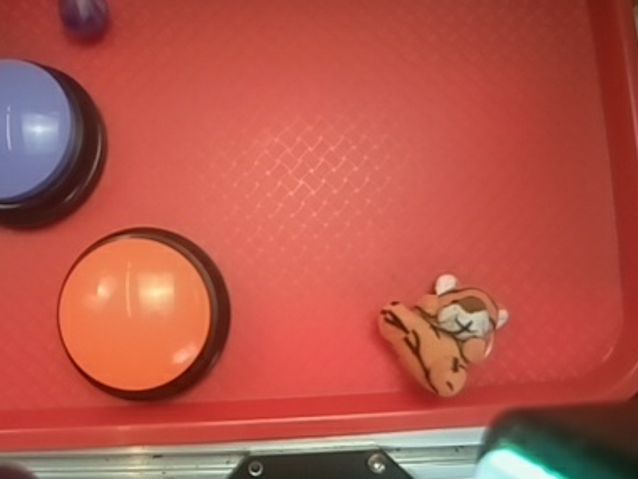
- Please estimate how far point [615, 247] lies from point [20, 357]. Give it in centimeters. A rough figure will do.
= 33
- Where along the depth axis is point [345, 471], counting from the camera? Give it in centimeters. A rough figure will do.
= 26
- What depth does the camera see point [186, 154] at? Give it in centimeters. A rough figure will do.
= 30
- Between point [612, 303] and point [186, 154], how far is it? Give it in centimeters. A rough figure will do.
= 24
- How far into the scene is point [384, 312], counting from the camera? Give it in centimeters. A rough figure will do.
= 27
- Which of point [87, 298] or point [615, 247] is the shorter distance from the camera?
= point [87, 298]
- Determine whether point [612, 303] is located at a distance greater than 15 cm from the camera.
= Yes
